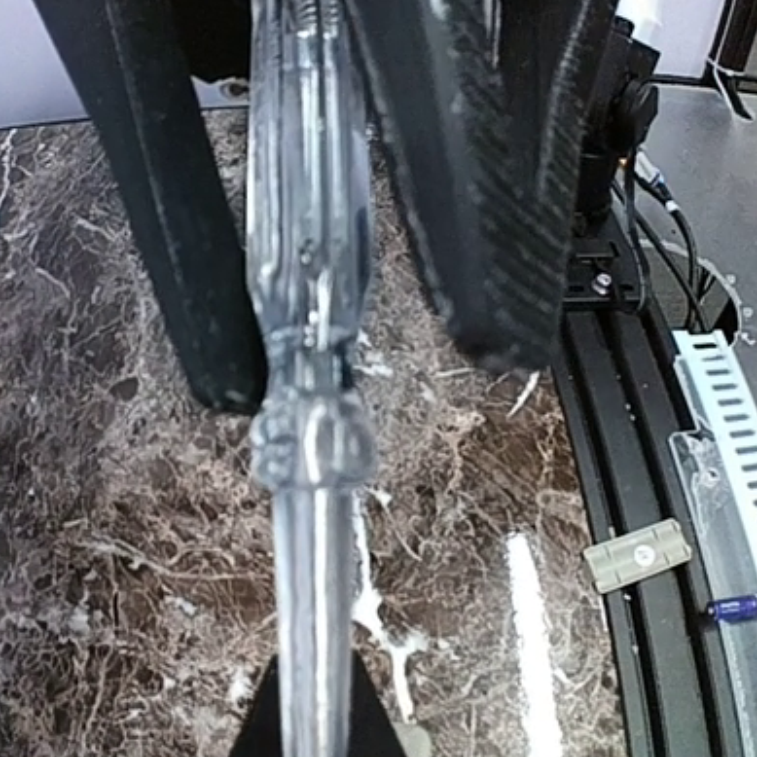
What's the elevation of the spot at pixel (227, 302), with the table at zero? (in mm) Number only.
245
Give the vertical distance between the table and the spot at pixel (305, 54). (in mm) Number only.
262
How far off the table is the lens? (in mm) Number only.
297
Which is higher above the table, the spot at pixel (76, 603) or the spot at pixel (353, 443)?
spot at pixel (353, 443)
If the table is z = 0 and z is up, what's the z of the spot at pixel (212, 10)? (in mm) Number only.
258
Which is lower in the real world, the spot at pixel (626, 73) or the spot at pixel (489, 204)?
spot at pixel (626, 73)
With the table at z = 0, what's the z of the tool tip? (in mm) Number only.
192
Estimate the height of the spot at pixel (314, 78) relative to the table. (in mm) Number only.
260
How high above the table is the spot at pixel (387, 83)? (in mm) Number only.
270
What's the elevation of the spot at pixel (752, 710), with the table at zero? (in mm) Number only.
0
